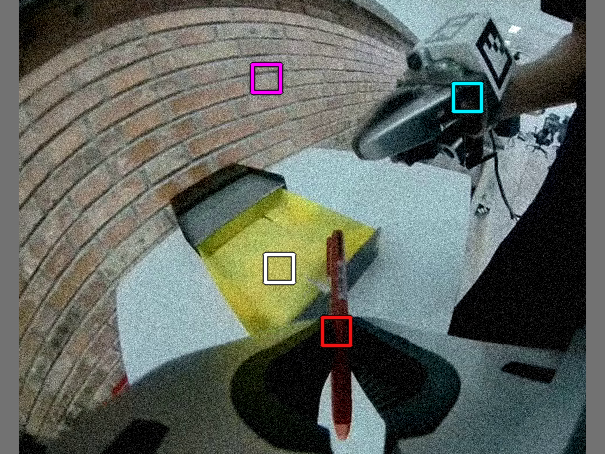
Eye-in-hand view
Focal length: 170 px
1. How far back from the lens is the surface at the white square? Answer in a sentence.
Its depth is about 0.263 metres.
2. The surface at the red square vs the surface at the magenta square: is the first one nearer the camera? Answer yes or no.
yes
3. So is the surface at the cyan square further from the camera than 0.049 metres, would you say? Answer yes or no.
yes
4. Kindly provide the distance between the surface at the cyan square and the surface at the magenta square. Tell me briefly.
Somewhere around 0.586 metres.
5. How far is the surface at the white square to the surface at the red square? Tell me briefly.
approx 0.170 metres
